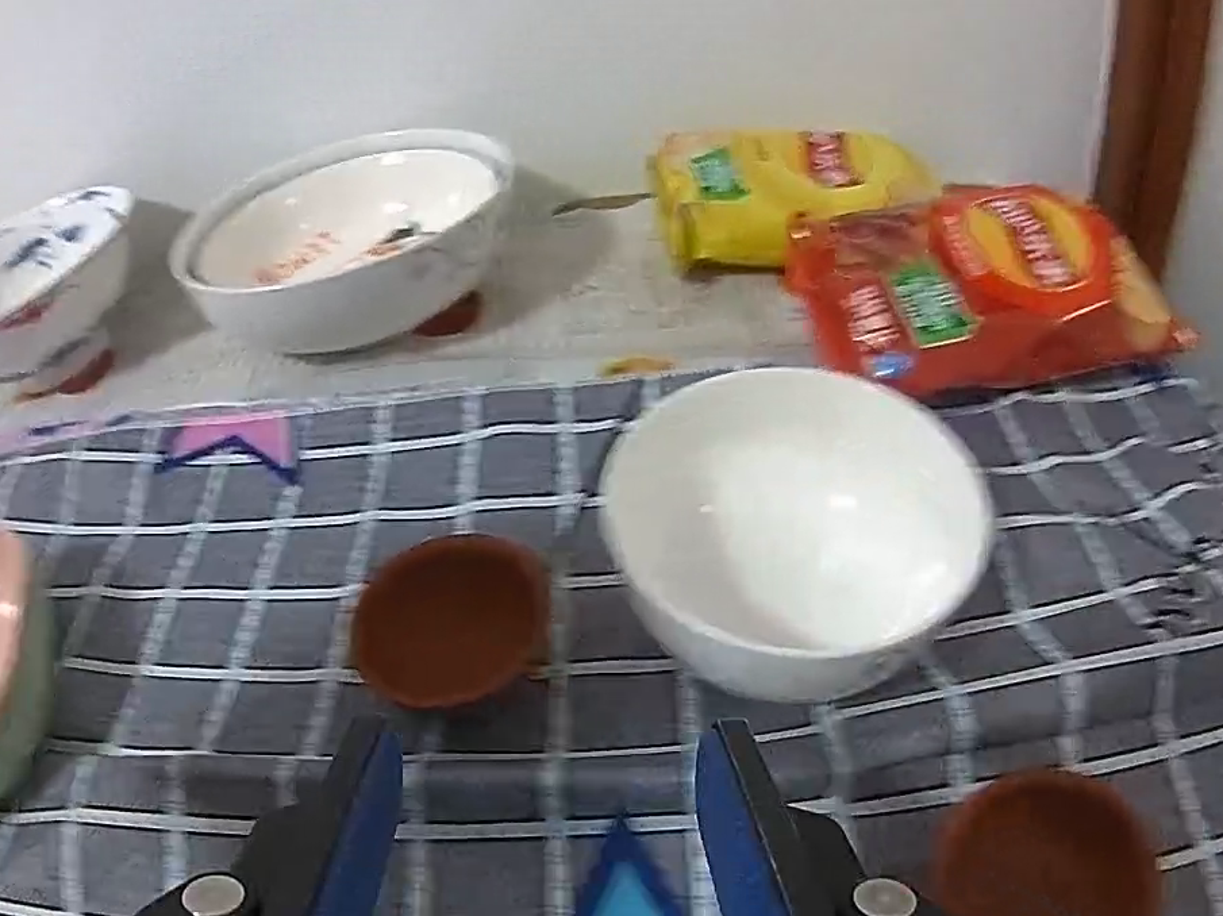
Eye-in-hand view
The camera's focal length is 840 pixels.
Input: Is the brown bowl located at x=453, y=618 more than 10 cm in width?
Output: No.
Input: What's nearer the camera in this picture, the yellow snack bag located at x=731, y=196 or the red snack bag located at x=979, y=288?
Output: red snack bag
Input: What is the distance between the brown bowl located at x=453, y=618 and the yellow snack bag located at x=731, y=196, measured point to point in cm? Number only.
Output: 27.2
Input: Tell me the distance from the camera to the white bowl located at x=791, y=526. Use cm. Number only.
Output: 28.8
